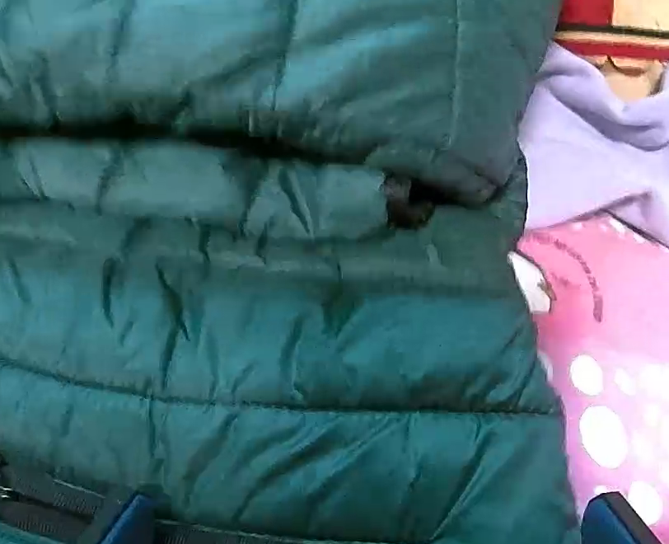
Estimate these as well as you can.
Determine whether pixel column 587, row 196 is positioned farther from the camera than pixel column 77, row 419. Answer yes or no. Yes
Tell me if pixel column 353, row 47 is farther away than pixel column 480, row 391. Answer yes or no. Yes
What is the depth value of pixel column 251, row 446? About 10.9 cm
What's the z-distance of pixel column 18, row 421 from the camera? About 10.6 cm
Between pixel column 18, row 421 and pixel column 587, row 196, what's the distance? About 24.0 cm
